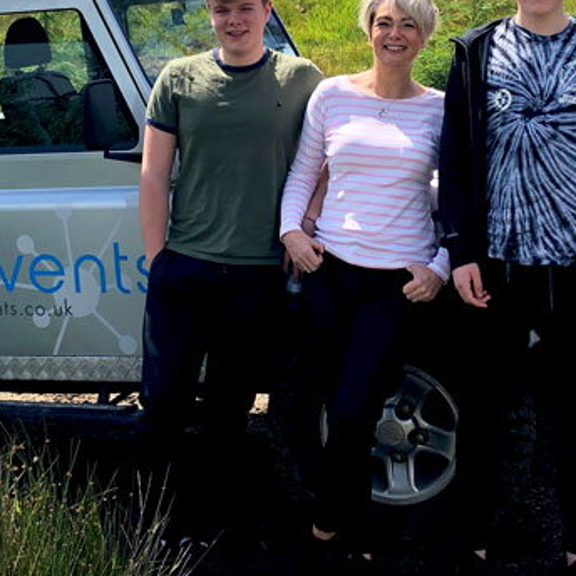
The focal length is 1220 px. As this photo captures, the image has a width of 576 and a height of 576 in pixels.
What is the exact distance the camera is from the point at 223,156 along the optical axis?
13.4ft

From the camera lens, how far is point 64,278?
4.59m

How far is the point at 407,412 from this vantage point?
4364 millimetres

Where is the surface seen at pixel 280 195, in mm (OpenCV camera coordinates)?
(-26, -315, 4118)

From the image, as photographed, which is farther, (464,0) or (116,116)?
(464,0)

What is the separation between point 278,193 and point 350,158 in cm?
34

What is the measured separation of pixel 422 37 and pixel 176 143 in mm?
909

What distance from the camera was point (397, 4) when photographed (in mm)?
3763

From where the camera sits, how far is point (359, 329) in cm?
396

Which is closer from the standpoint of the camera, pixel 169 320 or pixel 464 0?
pixel 169 320

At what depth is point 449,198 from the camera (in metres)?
3.75

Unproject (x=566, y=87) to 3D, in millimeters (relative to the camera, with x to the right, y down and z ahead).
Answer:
(838, -602, 3651)

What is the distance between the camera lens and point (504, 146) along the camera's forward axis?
12.2ft

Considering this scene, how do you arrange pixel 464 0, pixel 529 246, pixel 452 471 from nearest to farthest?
pixel 529 246, pixel 452 471, pixel 464 0

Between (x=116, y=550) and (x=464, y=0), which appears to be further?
(x=464, y=0)

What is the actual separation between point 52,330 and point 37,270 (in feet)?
0.78

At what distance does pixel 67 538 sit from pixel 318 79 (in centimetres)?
173

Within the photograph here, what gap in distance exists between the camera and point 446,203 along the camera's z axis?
3756mm

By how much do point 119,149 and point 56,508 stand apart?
1.32 meters

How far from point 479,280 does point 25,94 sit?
77.8 inches

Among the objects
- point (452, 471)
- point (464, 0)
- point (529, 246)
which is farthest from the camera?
point (464, 0)

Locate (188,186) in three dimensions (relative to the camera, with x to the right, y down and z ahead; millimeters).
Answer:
(-337, -344, 4123)

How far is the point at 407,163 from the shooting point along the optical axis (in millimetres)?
3877
